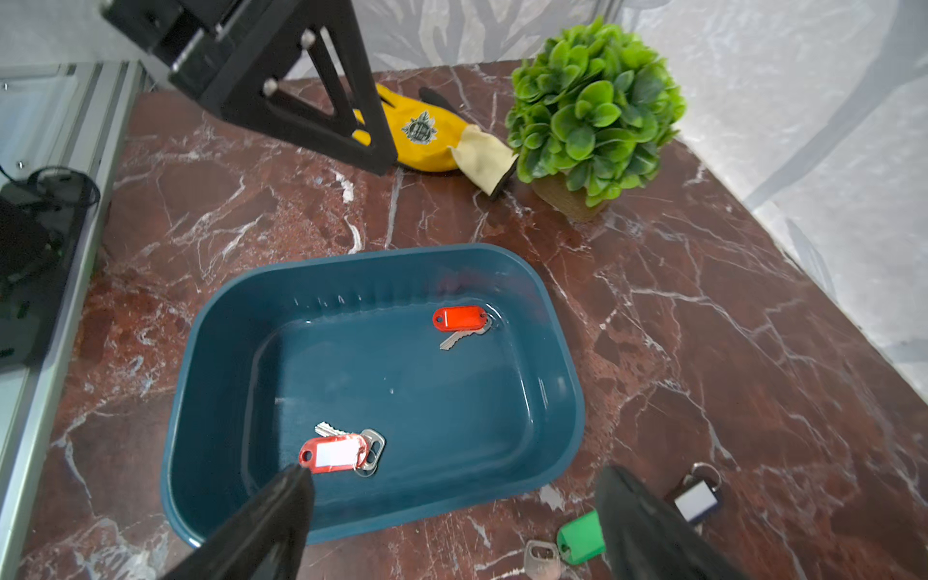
- Rotate the picture 270 degrees clockwise. Does the green tag seen at (581, 544) end up above or below the orange-red tag seen at (326, 454)?
= above
- Suppose this picture is shown in a mirrored, selfie-style preview. Does the orange-red tag seen at (326, 454) appear on the right or left side of the green tag seen at (581, 544)?
= right
- Reading the picture as a north-up map, is the orange-red tag seen at (326, 454) further north than the red-orange tag seen at (456, 319)?
= no
